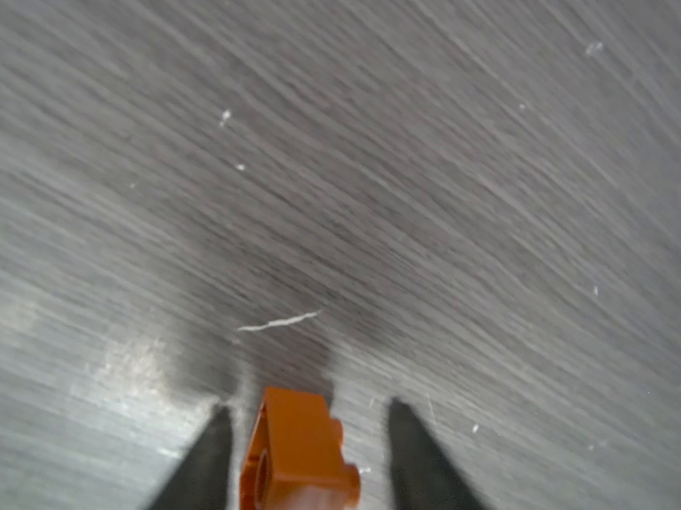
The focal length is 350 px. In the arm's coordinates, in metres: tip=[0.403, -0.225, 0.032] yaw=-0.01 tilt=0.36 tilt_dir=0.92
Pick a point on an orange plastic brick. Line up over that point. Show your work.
Orange plastic brick: at (299, 485)
Where the gripper would land: (304, 428)
Offset right in the picture ≈ -0.005 m
Offset up in the picture ≈ 0.003 m
Picture right, in the arm's axes = (cos(yaw), sin(yaw)) = (cos(-0.01), sin(-0.01)) = (1.000, -0.010)
Picture up, in the arm's axes = (-sin(yaw), cos(yaw)) = (0.010, 1.000)
Move = offset right × picture right + offset up × picture up = -0.005 × (1.000, -0.010) + 0.003 × (0.010, 1.000) = (-0.005, 0.003) m
New position = tip + move = (0.403, -0.225) + (-0.005, 0.003) = (0.398, -0.222) m
Distance to move = √((-0.005)² + 0.003²) = 0.006 m
Lined up before the move (within 0.02 m)? 0.006 < 0.02, so yes
